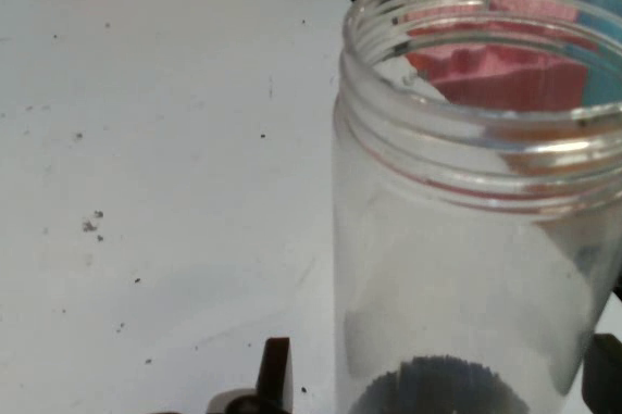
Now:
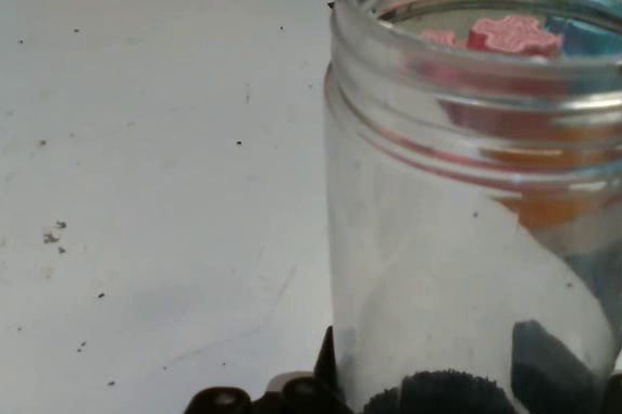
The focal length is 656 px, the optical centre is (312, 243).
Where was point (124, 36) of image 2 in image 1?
[152, 31]
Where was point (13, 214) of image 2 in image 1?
[53, 204]
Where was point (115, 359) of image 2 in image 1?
[151, 339]
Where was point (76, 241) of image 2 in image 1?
[113, 231]
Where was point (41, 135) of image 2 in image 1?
[77, 128]
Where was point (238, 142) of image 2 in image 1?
[262, 136]
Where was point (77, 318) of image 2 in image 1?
[115, 302]
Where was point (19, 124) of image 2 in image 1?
[55, 117]
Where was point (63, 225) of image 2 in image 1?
[100, 214]
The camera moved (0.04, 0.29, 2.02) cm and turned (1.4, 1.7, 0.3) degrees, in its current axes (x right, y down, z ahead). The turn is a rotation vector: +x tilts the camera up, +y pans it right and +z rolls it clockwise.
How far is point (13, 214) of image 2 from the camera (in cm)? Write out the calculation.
Same point in image 1: (53, 204)
Lens distortion: small
Without the rotation = (53, 204) rotated by (-1.4, -1.7, -0.3) degrees = (30, 221)
Disparity in x = 30 - 13 = 17 px
Pixels from centre = 30 - 312 = -282 px
Depth = (focal length * move right - pixels from centre * move ahead) / disparity = (656 * 0.04 - (-282) * 2.02) / 17 = (26.24 - (-569.64)) / 17 = 595.88 / 17 = 35.1 cm
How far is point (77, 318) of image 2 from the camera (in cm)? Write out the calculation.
Same point in image 1: (115, 302)
Lens distortion: small
Without the rotation = (115, 302) rotated by (-1.4, -1.7, -0.3) degrees = (93, 320)
Disparity in x = 93 - 77 = 16 px
Pixels from centre = 93 - 312 = -219 px
Depth = (focal length * move right - pixels from centre * move ahead) / disparity = (656 * 0.04 - (-219) * 2.02) / 16 = (26.24 - (-442.38)) / 16 = 468.62 / 16 = 29.3 cm
